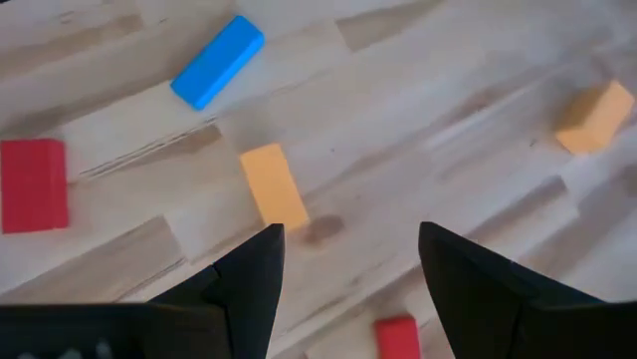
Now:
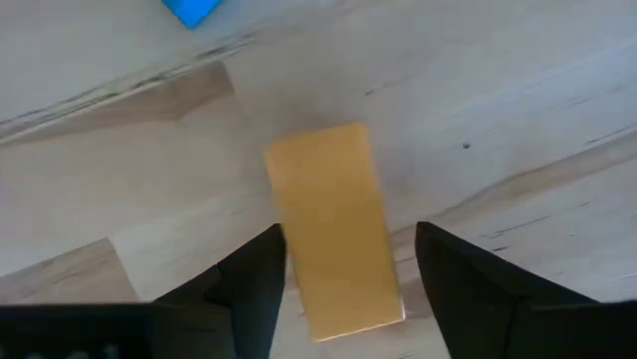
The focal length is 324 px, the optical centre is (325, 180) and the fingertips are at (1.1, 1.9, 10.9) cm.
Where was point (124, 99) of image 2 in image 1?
[168, 146]
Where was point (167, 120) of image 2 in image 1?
[189, 153]
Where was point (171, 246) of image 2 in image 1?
[194, 215]
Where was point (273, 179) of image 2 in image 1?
[245, 169]
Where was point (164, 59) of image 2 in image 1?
[186, 125]
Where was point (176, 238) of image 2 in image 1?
[196, 210]
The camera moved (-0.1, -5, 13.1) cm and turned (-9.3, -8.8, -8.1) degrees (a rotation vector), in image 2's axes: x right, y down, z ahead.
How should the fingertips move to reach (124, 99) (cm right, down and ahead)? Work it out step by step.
Match in image 1: (168, 146)
Lens distortion: small
With the camera's turn undone = (168, 146) rotated by (9.3, 8.8, 8.1) degrees = (231, 77)
Shift in x = 231 - 124 = 107 px
Pixels from centre = 231 - 325 = -94 px
Depth = (focal length · move right - pixels from centre · move ahead) / shift = (324 · (-0.1) - (-94) · 13.1) / 107 = (-32.4 - (-1231.4)) / 107 = 1199 / 107 = 11.2 cm
Right of the camera = (x - centre x) · depth / focal length = (124 - 325) · 11.2 / 324 = -6.9 cm
Down from the camera = (y - centre y) · depth / focal length = (99 - 180) · 11.2 / 324 = -2.8 cm
Offset = (right, down, depth) - fingertips = (-6.9, -2.8, 11.2) - (1.1, 1.9, 10.9) = (-8.0, -4.7, 0.3) cm
If I closed now, would that point be between the fingertips? no
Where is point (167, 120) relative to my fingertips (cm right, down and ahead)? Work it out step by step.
Match in image 1: (189, 153)
Lens distortion: small
With the camera's turn undone = (189, 153) rotated by (9.3, 8.8, 8.1) degrees = (250, 86)
Shift in x = 250 - 167 = 83 px
Pixels from centre = 250 - 325 = -75 px
Depth = (focal length · move right - pixels from centre · move ahead) / shift = (324 · (-0.1) - (-75) · 13.1) / 83 = (-32.4 - (-982.5)) / 83 = 950.1 / 83 = 11.4 cm
Right of the camera = (x - centre x) · depth / focal length = (167 - 325) · 11.4 / 324 = -5.6 cm
Down from the camera = (y - centre y) · depth / focal length = (120 - 180) · 11.4 / 324 = -2.1 cm
Offset = (right, down, depth) - fingertips = (-5.6, -2.1, 11.4) - (1.1, 1.9, 10.9) = (-6.7, -4.0, 0.5) cm
If I closed now, would that point be between the fingertips? no
